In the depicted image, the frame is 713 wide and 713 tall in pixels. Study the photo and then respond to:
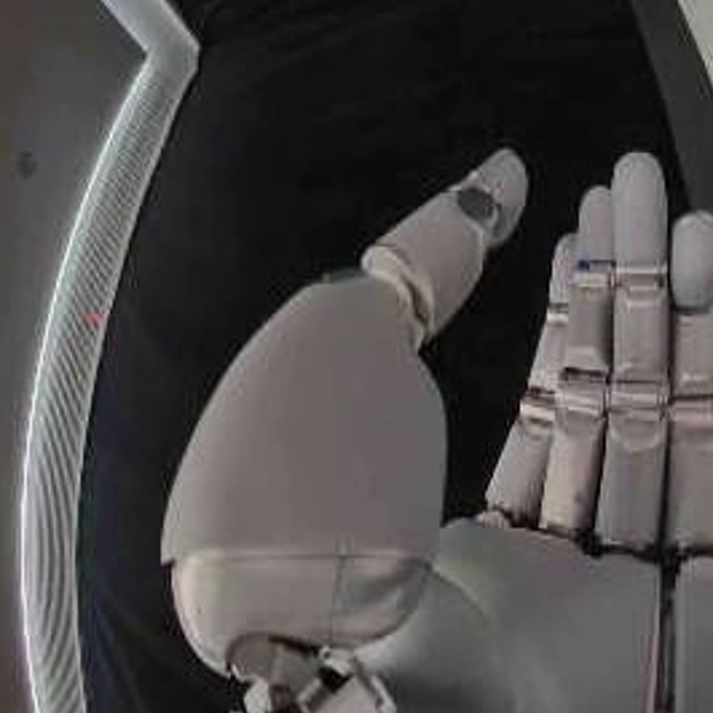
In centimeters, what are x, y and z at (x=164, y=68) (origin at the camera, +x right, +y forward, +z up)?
(-93.4, 137.9, 96.8)

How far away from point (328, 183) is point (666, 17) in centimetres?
76.3

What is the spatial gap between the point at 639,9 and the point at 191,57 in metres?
1.831

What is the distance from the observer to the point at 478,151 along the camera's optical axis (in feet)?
2.298

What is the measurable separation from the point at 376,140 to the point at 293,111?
0.344 metres

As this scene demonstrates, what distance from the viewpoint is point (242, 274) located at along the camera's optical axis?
0.949 meters

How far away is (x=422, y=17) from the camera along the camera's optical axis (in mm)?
872

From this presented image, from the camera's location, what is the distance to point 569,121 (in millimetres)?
611

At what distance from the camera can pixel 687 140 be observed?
255 millimetres

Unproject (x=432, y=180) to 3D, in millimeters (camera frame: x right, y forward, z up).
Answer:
(155, 740, 303)

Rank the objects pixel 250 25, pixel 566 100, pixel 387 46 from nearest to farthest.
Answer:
1. pixel 566 100
2. pixel 387 46
3. pixel 250 25

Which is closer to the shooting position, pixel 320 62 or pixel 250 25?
pixel 320 62

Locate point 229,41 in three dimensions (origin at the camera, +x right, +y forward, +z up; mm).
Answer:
(-638, 1376, 1062)

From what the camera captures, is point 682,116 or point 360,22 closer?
point 682,116

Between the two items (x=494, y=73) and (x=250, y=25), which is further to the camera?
(x=250, y=25)

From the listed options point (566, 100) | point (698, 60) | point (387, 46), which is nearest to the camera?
point (698, 60)

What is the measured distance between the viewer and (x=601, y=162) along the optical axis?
1.844 ft

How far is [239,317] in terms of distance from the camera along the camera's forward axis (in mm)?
919

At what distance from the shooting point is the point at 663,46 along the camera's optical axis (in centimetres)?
27.0

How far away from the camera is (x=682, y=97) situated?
249 mm

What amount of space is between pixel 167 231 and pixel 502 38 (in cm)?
114.4

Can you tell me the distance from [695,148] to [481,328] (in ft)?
1.314

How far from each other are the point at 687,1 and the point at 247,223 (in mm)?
1005
